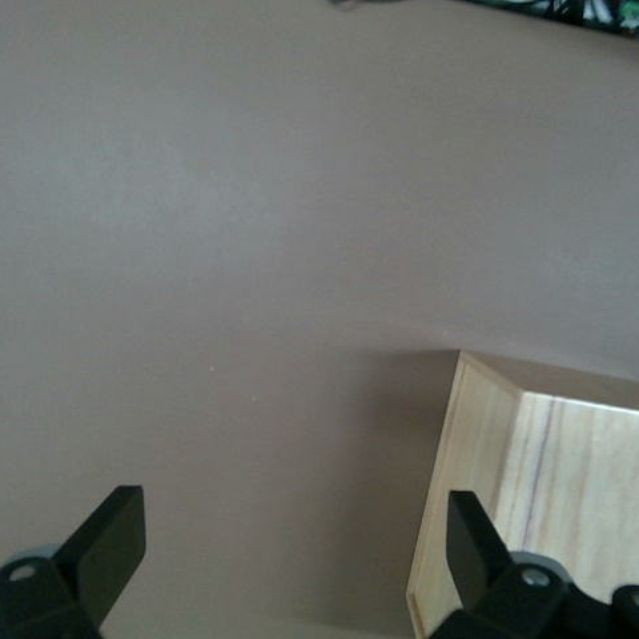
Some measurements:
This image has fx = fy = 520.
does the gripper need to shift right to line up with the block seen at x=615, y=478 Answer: Yes
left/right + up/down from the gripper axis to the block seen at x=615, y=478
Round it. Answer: 0.27 m right; 0.10 m down
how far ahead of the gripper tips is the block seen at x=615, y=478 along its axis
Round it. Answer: 0.29 m
